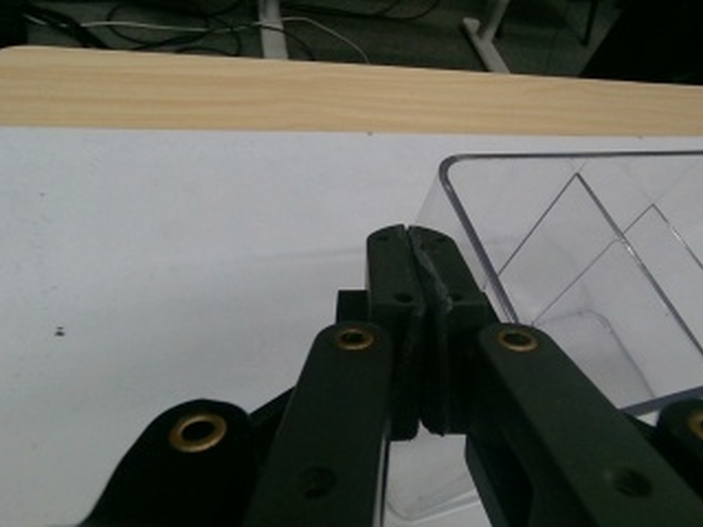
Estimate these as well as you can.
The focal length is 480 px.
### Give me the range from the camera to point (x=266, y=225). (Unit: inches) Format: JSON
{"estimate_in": 8.5}

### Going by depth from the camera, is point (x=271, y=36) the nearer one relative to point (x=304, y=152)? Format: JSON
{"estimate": false}

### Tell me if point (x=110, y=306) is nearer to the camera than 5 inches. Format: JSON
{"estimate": false}

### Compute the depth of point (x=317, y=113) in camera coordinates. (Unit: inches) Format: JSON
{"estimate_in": 11.9}

